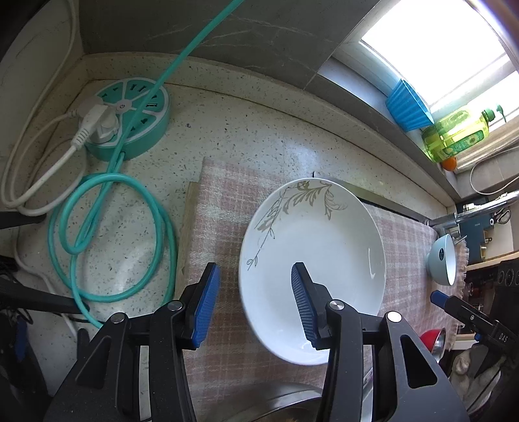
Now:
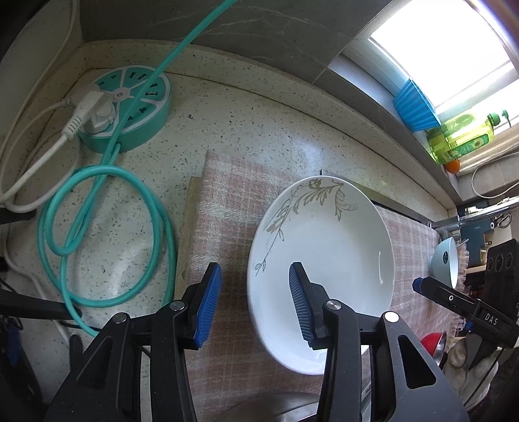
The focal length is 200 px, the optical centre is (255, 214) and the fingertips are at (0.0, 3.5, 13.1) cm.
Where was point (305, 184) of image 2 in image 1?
[293, 186]
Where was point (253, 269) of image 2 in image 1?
[245, 264]
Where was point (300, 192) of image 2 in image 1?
[289, 194]
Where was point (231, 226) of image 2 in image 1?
[226, 226]
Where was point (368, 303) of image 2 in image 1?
[360, 298]
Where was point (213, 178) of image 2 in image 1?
[209, 183]
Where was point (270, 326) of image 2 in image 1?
[264, 319]
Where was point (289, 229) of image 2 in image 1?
[279, 228]
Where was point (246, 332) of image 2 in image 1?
[241, 323]
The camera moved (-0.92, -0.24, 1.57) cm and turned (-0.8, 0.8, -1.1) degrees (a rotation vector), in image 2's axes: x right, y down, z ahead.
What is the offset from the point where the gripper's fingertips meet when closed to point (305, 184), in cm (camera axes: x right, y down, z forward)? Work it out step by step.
Same point in image 1: (293, 186)
Lens distortion: small
Corrected for the turn = (293, 186) rotated by (0.8, -0.8, 1.1) degrees = (291, 184)
Parallax in x = 291 − 305 = -14 px
Pixels from centre = 291 − 255 = 36 px
Depth = (focal length × move right − pixels from centre × move ahead) / parallax = (200 × (-0.92) − 36 × 1.57) / (-14) = (-184 − 56.52) / (-14) = -240.52 / (-14) = 17.2 cm
Right of the camera = (x − centre x) × depth / focal length = (305 − 255) × 17.2 / 200 = 4.3 cm
Down from the camera = (y − centre y) × depth / focal length = (184 − 214) × 17.2 / 200 = -2.6 cm
From the fingertips = (right, down, depth) − fingertips = (4.3, -2.6, 17.2) − (0.0, 3.5, 13.1) = (4.3, -6.1, 4.1) cm
Would the fingertips close on that exact spot? no
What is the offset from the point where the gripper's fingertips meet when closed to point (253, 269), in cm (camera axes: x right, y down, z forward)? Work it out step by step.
Same point in image 1: (245, 264)
Lens distortion: small
Corrected for the turn = (245, 264) rotated by (0.8, -0.8, 1.1) degrees = (241, 261)
Parallax in x = 241 − 253 = -12 px
Pixels from centre = 241 − 255 = -14 px
Depth = (focal length × move right − pixels from centre × move ahead) / parallax = (200 × (-0.92) − (-14) × 1.57) / (-12) = (-184 − (-21.98)) / (-12) = -162.02 / (-12) = 13.5 cm
Right of the camera = (x − centre x) × depth / focal length = (253 − 255) × 13.5 / 200 = -0.1 cm
Down from the camera = (y − centre y) × depth / focal length = (269 − 214) × 13.5 / 200 = 3.7 cm
From the fingertips = (right, down, depth) − fingertips = (-0.1, 3.7, 13.5) − (0.0, 3.5, 13.1) = (-0.1, 0.2, 0.4) cm
Would the fingertips close on that exact spot? yes
